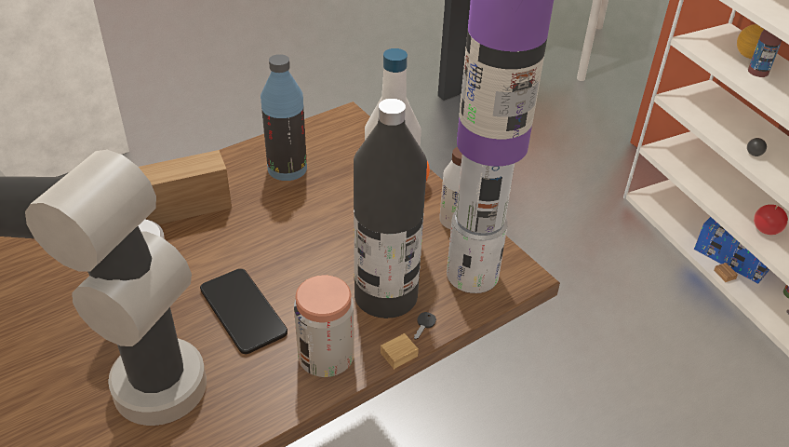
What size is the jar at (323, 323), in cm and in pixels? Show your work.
Actual size ≈ 12.9 cm
Opposite edges: (323, 276), (323, 376)
Size in pixels = 376 − 276 = 100 px
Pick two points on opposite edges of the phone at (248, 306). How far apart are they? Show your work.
Actual size ≈ 6.7 cm
Opposite edges: (222, 323), (264, 296)
Size in pixels = √((264 − 222)² + (323 − 296)²) = 50 px
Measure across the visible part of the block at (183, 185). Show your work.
Actual size ≈ 8.9 cm
Opposite edges: (178, 158), (190, 216)
Size in pixels = √((190 − 178)² + (216 − 158)²) = 59 px
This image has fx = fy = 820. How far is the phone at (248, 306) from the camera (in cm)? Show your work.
Distance = focal length × actual size / size in pixels = 820 × 6.7 / 50 = 109.9 cm
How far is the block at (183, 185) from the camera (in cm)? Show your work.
Distance = focal length × actual size / size in pixels = 820 × 8.9 / 59 = 123.7 cm
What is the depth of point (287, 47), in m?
2.87
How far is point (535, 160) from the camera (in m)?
2.42
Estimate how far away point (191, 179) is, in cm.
118.8
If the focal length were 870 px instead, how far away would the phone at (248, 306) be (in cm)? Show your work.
Distance = focal length × actual size / size in pixels = 870 × 6.7 / 50 = 116.6 cm
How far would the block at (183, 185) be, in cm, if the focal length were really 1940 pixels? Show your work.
Distance = focal length × actual size / size in pixels = 1940 × 8.9 / 59 = 292.6 cm
